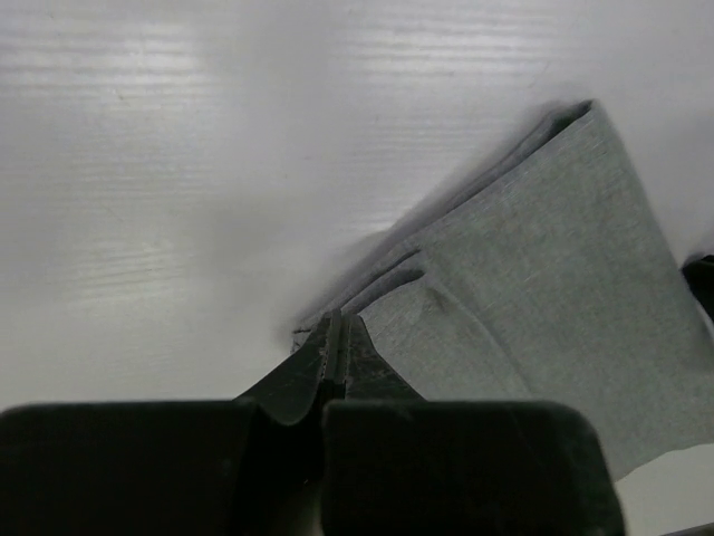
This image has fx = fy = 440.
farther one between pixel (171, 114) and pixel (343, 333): pixel (171, 114)
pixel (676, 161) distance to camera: 0.209 m
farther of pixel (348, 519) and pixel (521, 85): pixel (521, 85)
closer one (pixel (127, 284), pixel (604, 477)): pixel (604, 477)
